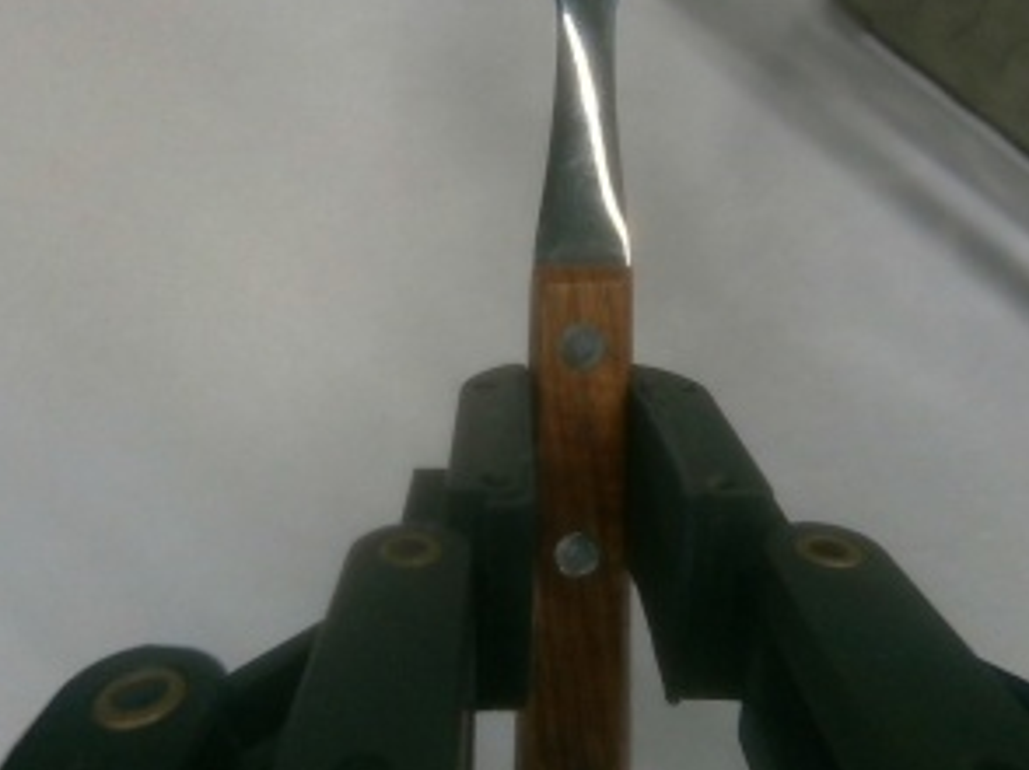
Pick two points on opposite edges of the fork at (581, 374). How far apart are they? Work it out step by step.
True size ~ 1.1 cm
Opposite edges: (529, 374), (627, 374)
Size in the image = 627 - 529 = 98 px
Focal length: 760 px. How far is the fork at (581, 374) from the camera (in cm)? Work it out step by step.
Distance from the camera = focal length * true size / size in the image = 760 * 1.1 / 98 = 8.5 cm
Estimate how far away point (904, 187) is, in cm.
15.7
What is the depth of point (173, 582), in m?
0.16
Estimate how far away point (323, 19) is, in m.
0.17
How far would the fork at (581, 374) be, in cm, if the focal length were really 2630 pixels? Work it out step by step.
Distance from the camera = focal length * true size / size in the image = 2630 * 1.1 / 98 = 29.5 cm
